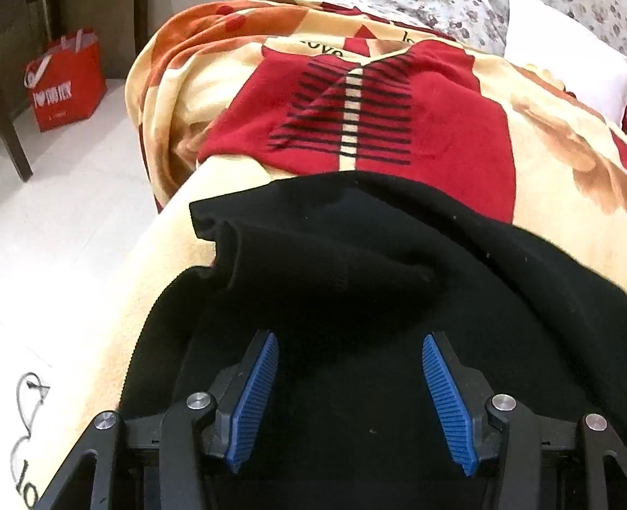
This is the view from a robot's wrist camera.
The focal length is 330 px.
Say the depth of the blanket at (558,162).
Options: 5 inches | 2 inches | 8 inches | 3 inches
8 inches

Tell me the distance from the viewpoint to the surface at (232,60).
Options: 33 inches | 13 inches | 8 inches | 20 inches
13 inches

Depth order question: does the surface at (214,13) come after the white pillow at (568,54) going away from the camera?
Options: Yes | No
No

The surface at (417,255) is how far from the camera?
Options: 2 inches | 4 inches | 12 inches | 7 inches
7 inches

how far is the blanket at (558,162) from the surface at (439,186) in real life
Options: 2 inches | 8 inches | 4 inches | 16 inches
4 inches

